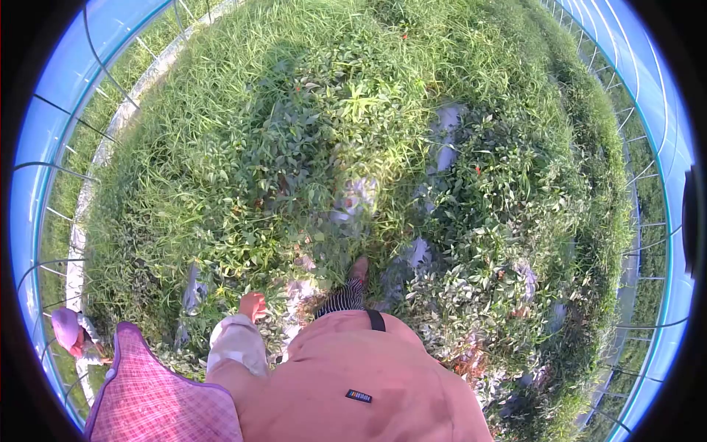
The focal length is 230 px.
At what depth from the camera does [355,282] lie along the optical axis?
3.967 feet

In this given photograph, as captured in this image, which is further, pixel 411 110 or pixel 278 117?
pixel 411 110

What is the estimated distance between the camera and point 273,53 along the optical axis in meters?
1.151

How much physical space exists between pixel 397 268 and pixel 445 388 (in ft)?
3.360

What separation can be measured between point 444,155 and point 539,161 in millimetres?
645

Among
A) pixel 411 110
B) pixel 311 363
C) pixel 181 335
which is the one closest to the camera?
pixel 311 363

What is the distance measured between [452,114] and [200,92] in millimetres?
1828

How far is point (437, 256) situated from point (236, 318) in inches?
41.68

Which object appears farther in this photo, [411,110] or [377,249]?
[411,110]

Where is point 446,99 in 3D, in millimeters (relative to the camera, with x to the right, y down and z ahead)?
(718, -970, 1483)

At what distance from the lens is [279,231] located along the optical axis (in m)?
1.036

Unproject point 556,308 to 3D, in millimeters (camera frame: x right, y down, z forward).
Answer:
(1691, 720, 1215)

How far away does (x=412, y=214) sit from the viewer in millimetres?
1260

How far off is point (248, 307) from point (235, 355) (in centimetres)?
29.0

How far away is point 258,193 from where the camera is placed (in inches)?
42.50

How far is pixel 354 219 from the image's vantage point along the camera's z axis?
1.248 m

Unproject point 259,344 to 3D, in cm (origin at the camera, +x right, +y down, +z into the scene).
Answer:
(-22.3, 28.5, 43.5)

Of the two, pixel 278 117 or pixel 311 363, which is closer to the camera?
pixel 311 363

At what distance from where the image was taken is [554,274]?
1.241 m

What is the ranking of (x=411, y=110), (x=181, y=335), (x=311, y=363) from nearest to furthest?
(x=311, y=363)
(x=181, y=335)
(x=411, y=110)

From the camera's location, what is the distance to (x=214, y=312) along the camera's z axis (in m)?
0.822

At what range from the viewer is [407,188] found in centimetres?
133.0

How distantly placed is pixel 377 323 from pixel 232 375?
34.0cm
